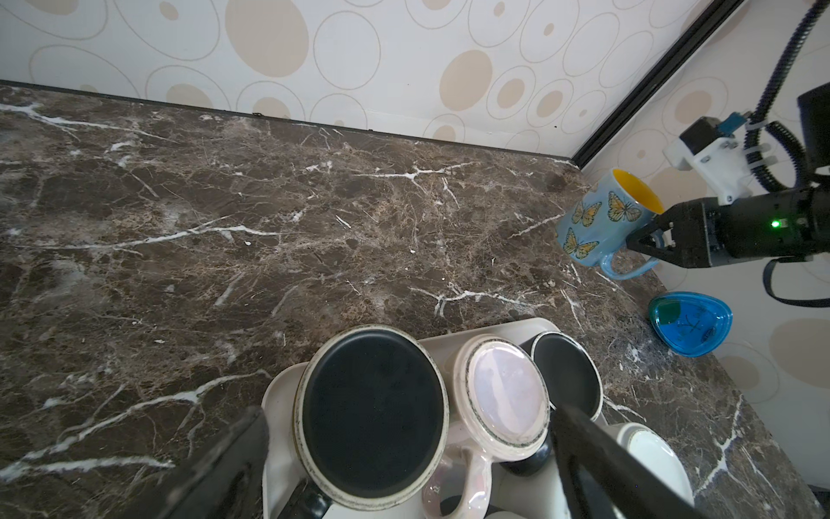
Question: Taking horizontal pixel position as a number rising toward the right, does the mug at (620, 204) score higher than the black handle at (309, 503)?
Answer: Yes.

Question: With the camera turned upside down around its lens axis, which side of the mug at (620, 204) would the black handle at (309, 503) be on, right or left?
Answer: Right.

Question: If you set aside whichever of the mug at (620, 204) and the black handle at (309, 503) is farther from the camera, is the black handle at (309, 503) what remains?
Answer: Yes.

